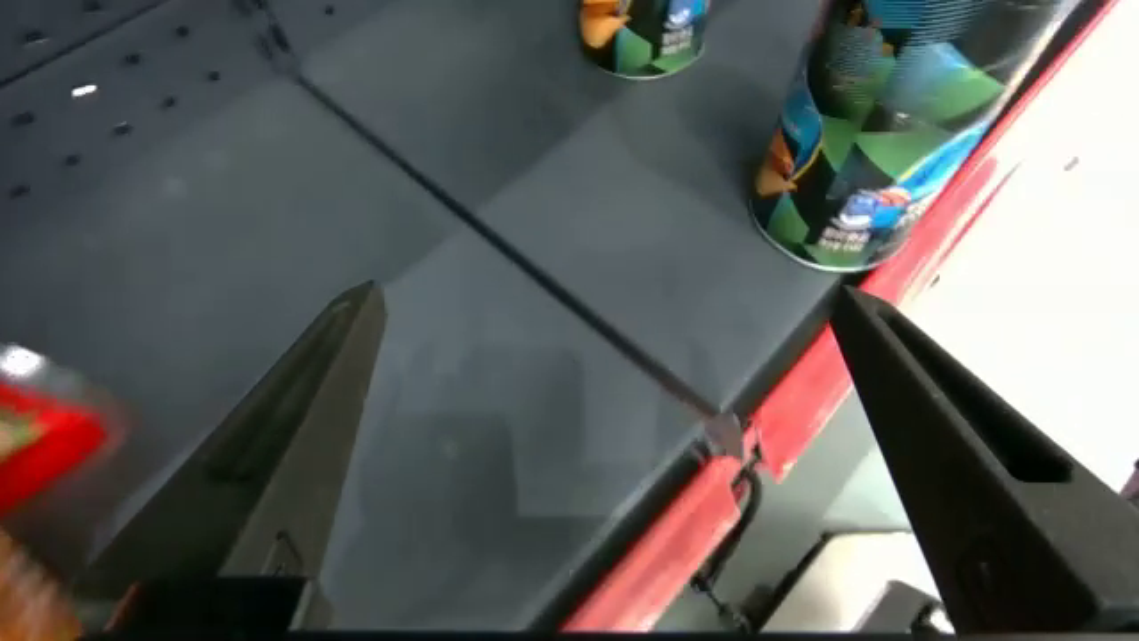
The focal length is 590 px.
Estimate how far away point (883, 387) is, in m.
0.110
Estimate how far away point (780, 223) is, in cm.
24.1
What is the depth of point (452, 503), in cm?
20.5
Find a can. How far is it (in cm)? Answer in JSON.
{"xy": [912, 73], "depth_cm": 16.7}
